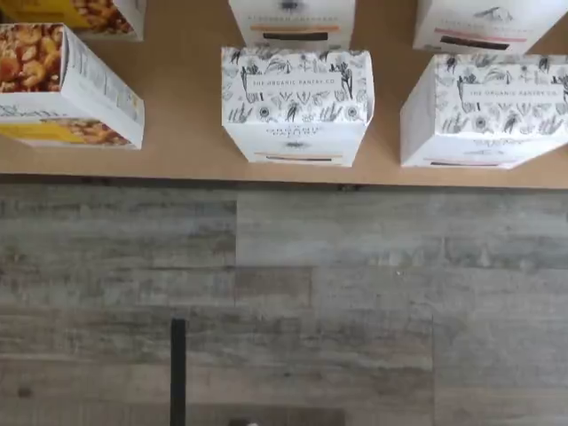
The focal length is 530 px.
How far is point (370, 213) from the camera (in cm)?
67.8
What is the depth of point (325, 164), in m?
0.600
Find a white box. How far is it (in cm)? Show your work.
Position in the image: (298, 106)
Edges: (222, 104), (372, 109)
Size in pixels = sqrt((372 - 222)**2 + (109 - 104)**2) = 150 px
Actual size ~ 12.3 cm
Depth = focal length * actual size / size in pixels = 530 * 12.3 / 150 = 43.5 cm
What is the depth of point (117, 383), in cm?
67.7
